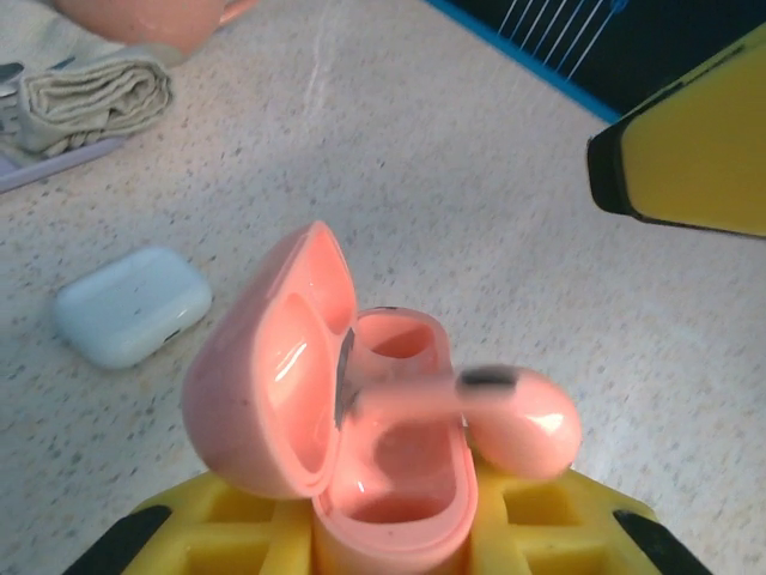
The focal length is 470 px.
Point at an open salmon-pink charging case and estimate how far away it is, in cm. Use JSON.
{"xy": [359, 479], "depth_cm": 6.4}
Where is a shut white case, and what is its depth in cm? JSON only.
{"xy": [132, 306], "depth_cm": 19.4}
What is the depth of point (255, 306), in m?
0.061
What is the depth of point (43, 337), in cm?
19.5
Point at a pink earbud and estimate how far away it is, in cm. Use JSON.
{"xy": [527, 425], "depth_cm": 6.1}
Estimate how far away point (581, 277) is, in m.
0.337
